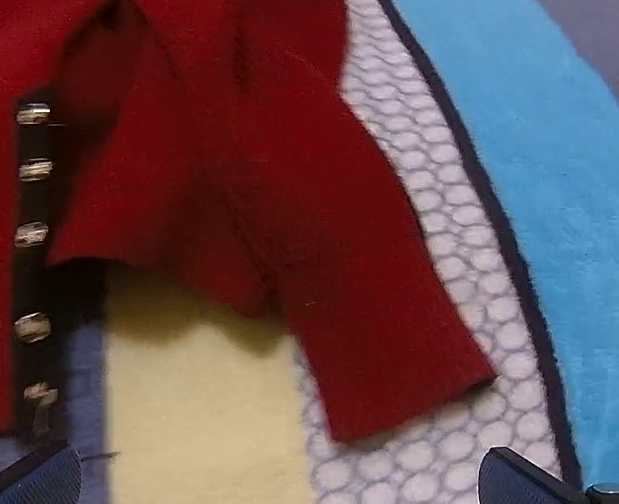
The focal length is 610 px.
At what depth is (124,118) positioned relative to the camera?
295 millimetres

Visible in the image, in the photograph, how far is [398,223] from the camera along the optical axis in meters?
0.275

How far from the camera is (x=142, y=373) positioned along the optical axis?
27.6cm

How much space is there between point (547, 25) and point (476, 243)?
0.186m

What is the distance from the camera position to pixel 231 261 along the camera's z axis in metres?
0.257

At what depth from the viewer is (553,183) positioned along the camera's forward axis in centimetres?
29.9

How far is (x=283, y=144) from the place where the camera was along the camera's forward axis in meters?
0.265

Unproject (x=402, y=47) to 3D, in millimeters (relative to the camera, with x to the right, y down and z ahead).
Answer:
(59, -129, 368)

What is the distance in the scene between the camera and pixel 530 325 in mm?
262

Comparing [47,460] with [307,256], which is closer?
[47,460]

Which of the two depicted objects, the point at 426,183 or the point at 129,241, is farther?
the point at 426,183

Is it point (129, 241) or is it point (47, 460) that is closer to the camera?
point (47, 460)

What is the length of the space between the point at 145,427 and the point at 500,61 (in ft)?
0.946

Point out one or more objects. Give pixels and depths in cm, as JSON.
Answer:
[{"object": "sleeve cuff", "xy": [391, 387], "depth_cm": 24.3}]

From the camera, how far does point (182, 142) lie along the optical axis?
0.884 feet

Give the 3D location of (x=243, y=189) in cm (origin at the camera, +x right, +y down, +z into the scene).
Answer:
(-2.7, -2.6, 25.3)

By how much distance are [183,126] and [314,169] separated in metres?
0.064

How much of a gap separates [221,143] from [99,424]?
14.0cm
